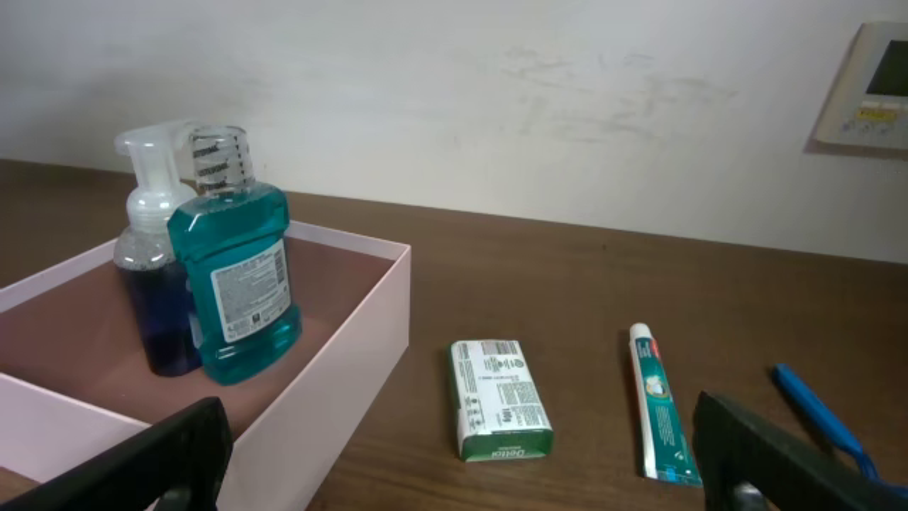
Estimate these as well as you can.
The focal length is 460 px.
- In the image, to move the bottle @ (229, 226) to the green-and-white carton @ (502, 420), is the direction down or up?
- down
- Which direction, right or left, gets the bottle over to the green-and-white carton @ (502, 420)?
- right
